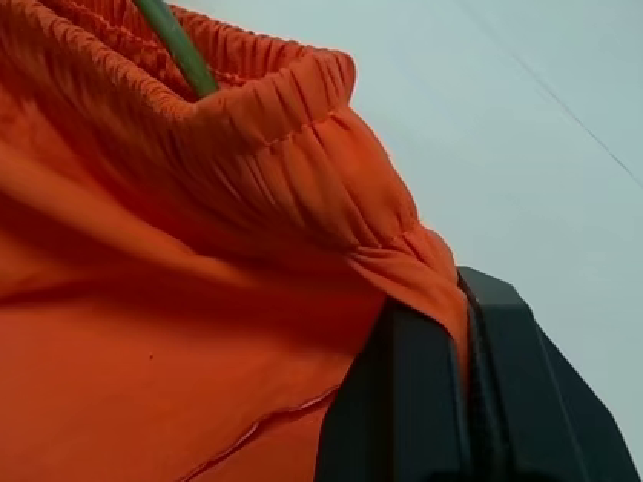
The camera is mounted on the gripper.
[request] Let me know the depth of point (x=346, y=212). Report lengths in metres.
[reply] Roughly 0.077 metres from the viewpoint.
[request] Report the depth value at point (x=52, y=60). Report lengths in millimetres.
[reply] Roughly 122 millimetres from the viewpoint.
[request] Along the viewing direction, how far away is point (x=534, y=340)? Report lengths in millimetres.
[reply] Depth: 69 millimetres.
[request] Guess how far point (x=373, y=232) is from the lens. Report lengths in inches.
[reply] I'd say 3.0 inches.
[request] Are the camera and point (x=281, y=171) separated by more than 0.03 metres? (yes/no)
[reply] yes
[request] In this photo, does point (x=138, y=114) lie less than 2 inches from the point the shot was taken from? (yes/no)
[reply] no
